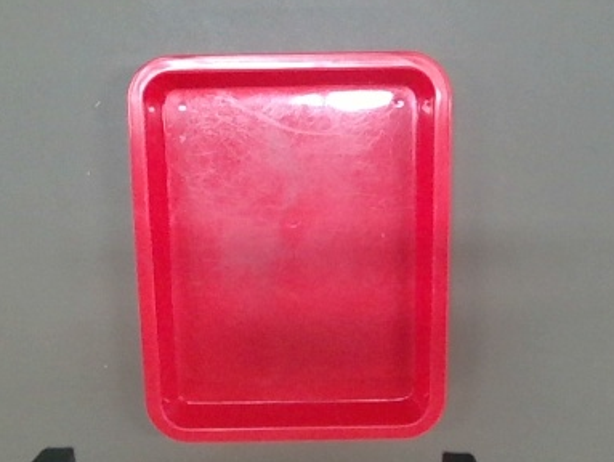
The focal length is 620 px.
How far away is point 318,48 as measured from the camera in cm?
52.9

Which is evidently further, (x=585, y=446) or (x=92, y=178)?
(x=585, y=446)

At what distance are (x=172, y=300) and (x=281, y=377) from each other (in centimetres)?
12.2

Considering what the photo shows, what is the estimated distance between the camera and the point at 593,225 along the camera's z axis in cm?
55.1

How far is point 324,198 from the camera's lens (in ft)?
1.793

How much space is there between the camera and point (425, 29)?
1.729 ft

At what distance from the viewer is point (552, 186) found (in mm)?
546

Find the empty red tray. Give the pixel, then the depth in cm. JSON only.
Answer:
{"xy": [148, 254], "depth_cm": 52.2}

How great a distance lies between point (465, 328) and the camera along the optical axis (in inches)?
22.21

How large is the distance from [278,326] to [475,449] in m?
0.222

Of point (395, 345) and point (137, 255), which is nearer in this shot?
point (137, 255)

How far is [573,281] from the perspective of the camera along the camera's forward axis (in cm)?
55.8

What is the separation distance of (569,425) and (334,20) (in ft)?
1.405

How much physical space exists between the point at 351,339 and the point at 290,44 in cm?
26.5

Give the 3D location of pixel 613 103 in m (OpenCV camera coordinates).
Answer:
(0.265, -0.110, 0.536)

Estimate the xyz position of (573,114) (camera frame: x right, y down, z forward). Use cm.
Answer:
(23.1, -10.1, 53.7)

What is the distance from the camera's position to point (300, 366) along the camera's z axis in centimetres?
56.8
